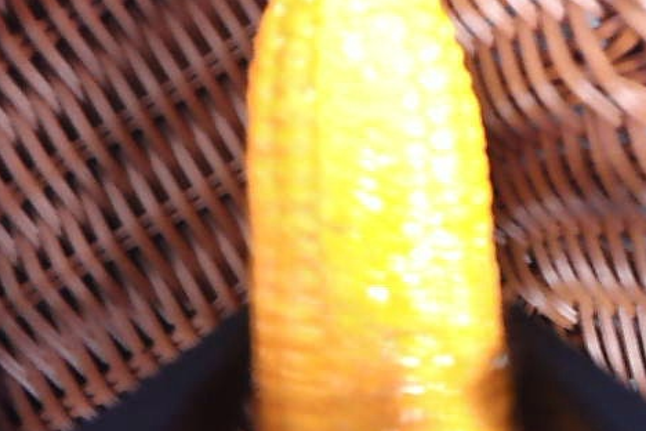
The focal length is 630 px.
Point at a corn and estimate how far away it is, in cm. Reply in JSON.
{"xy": [380, 361], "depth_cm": 8.9}
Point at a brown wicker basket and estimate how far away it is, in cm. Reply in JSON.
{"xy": [91, 43], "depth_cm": 13.9}
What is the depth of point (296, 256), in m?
0.093
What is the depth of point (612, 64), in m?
0.102
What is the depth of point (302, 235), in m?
0.092
